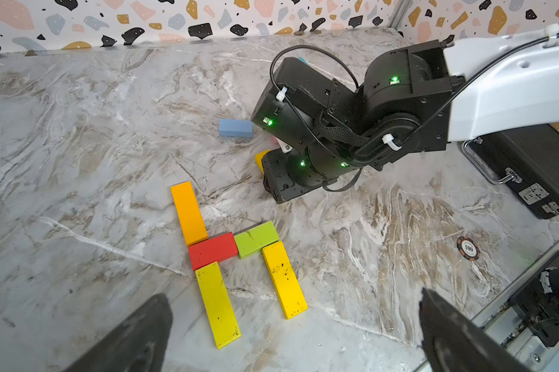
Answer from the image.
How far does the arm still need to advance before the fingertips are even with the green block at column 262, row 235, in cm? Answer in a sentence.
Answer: Projected onto the approach axis, the distance from the fingertips to the green block at column 262, row 235 comes to 21.9 cm.
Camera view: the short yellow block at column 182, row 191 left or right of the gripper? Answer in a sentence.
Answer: Aligning the TCP with the short yellow block at column 182, row 191 requires a shift to the left.
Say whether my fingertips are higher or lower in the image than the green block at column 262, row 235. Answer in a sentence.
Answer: The fingertips are lower in the image.
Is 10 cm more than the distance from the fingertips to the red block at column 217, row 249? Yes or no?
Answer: no
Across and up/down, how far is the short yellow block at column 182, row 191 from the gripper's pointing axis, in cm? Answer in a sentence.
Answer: The in-plane displacement from the gripper axis to the short yellow block at column 182, row 191 amounts to 16.6 cm left and 11.8 cm down.
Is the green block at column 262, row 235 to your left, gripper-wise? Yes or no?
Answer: yes
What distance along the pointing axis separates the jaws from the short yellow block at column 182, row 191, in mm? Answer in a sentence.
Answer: Ignoring sideways offset, the short yellow block at column 182, row 191 is ahead of the fingertips along the approach axis by 254 mm.
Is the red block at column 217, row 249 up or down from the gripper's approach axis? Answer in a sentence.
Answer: In gripper coordinates, pointing straight at the red block at column 217, row 249 requires the gripper to move down.
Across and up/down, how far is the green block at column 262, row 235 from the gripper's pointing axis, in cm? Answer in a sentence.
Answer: Aligning the claw with the green block at column 262, row 235 in the end effector's frame takes 4.6 cm left and 16.4 cm down.
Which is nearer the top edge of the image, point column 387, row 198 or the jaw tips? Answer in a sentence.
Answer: Point column 387, row 198 is closer to the top edge than the jaw tips.
